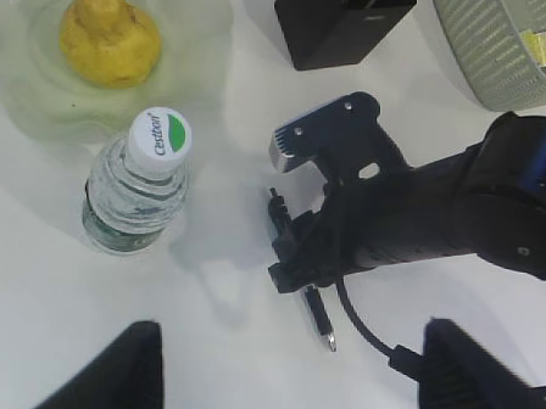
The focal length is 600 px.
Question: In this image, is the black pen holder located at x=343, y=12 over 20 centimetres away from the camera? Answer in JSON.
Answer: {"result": true}

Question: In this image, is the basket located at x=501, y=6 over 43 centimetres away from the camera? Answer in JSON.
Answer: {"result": true}

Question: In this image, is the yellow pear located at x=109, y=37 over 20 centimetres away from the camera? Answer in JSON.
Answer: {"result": true}

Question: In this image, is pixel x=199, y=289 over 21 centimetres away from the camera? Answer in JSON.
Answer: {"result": true}

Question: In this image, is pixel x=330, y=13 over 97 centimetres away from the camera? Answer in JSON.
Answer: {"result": false}

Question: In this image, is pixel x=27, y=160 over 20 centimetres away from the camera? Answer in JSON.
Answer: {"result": true}

